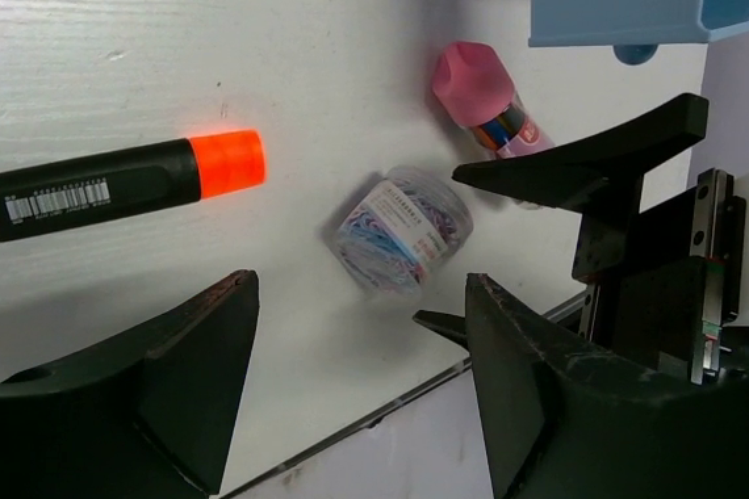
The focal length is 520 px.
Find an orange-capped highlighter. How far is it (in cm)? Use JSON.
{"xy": [105, 187], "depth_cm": 19.4}
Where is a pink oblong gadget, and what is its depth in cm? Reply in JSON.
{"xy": [473, 86], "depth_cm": 29.9}
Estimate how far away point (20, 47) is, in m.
0.18
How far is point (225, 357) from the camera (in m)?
0.12
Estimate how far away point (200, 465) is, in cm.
10.4
